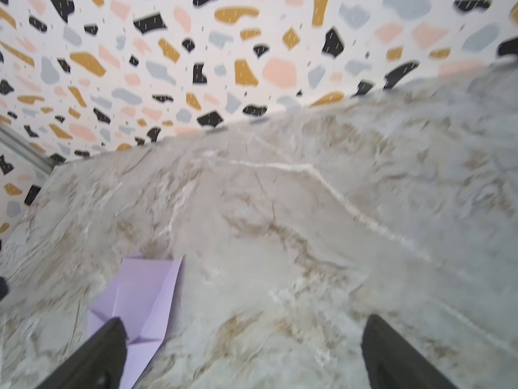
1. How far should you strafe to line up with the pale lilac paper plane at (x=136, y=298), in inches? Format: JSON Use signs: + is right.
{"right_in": -6.0}
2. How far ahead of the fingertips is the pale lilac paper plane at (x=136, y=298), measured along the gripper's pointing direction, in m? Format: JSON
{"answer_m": 0.207}
